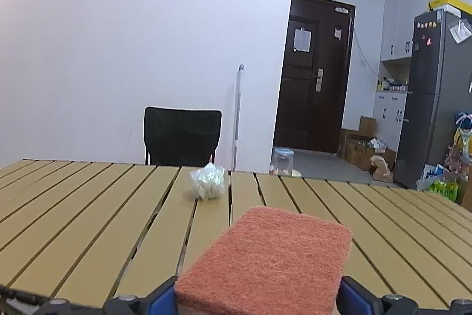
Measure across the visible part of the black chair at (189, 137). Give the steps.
Actual span ≈ 35.5 cm
Opposite edges: (143, 135), (219, 139)
Span in pixels = √((219 − 143)² + (139 − 135)²) = 76 px
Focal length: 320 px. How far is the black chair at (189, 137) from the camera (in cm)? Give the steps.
Depth = focal length × actual span / span in pixels = 320 × 35.5 / 76 = 149.5 cm
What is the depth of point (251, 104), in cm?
184.7
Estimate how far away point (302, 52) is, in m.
3.872
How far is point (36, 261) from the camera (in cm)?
29.3
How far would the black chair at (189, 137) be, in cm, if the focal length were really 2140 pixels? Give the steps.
Depth = focal length × actual span / span in pixels = 2140 × 35.5 / 76 = 999.6 cm
